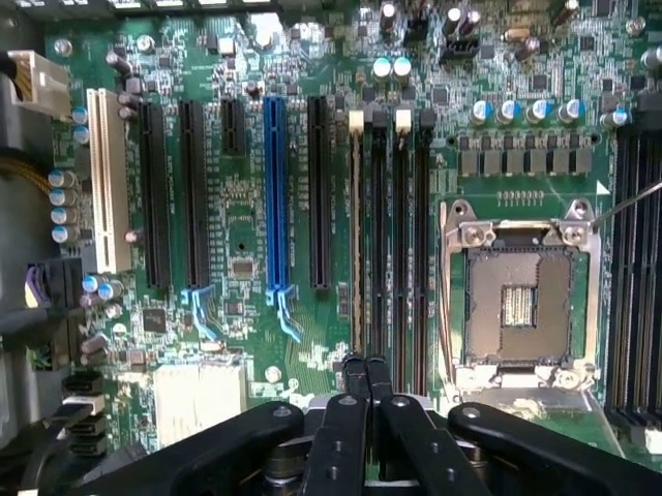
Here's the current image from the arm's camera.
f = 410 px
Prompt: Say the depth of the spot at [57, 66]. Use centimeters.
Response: About 19.2 centimeters

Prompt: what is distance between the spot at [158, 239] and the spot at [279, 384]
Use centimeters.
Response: About 9.5 centimeters

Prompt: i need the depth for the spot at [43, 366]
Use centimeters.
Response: About 18.8 centimeters

